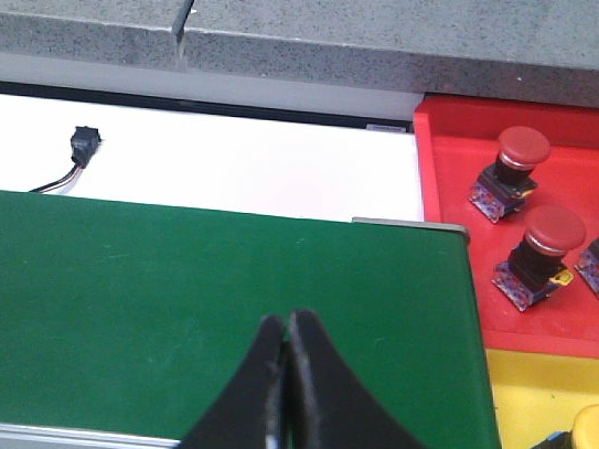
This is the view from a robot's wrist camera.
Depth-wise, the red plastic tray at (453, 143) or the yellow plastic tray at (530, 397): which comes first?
The yellow plastic tray is closer.
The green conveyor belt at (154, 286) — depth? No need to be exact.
The green conveyor belt at (154, 286) sits about 32 centimetres away.
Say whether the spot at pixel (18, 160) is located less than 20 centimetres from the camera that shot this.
no
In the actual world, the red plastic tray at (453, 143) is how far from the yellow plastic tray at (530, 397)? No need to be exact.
Looks like 24 centimetres.
